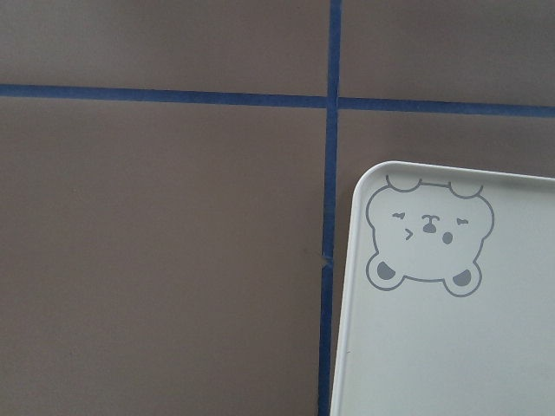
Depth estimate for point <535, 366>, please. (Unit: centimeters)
Approximately 35.3 cm

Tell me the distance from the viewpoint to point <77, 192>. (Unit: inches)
Approximately 13.3 in

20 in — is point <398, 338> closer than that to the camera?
Yes

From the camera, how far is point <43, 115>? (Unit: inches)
Approximately 13.1 in

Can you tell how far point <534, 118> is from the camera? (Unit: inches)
Approximately 13.9 in

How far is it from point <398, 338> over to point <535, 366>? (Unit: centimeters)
Approximately 12.6 cm

